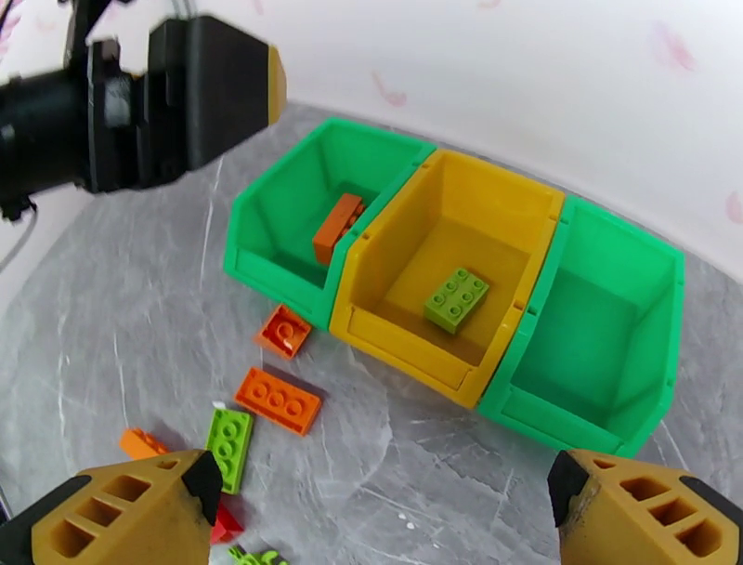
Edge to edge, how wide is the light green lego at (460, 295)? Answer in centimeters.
3.4 centimeters
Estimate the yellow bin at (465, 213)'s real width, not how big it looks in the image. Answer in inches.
4.8 inches
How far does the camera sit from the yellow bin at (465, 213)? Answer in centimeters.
36.1 centimeters
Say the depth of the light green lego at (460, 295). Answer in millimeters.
301 millimeters
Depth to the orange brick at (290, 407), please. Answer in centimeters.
27.8 centimeters
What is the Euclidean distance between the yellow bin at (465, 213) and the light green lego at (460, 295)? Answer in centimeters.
9.8 centimeters
